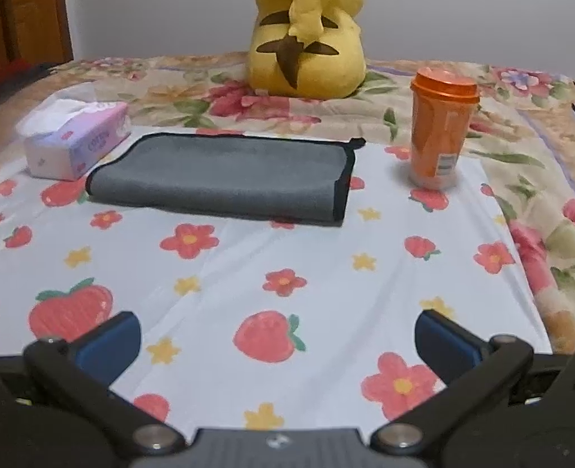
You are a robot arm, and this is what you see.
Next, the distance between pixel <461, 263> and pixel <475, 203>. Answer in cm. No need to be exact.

13 cm

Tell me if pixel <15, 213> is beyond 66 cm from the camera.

no

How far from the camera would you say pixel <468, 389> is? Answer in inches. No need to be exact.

3 in

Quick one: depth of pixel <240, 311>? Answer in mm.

329 mm

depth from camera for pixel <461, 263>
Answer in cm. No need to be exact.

38 cm

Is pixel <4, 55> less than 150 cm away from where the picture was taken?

yes

